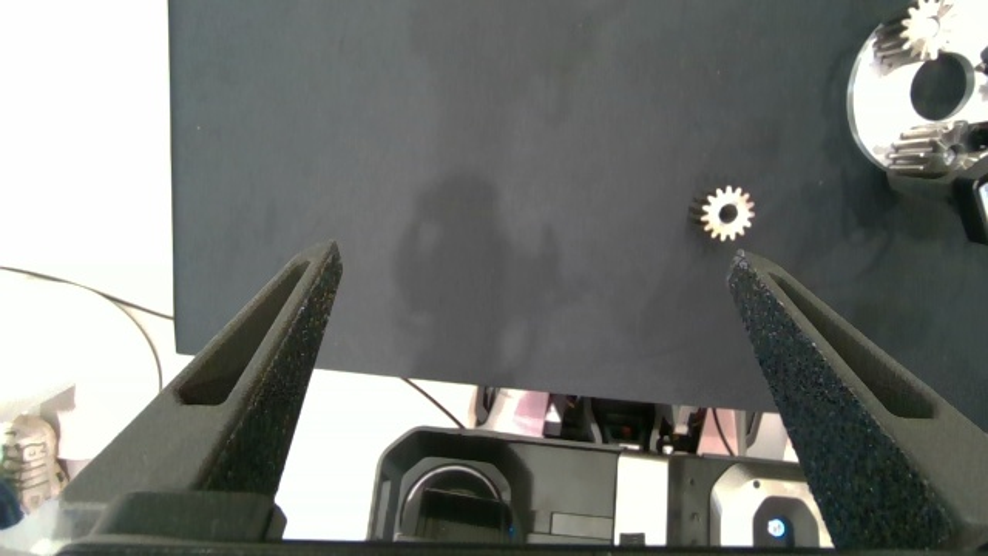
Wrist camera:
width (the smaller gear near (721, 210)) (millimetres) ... 41
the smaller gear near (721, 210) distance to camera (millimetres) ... 397
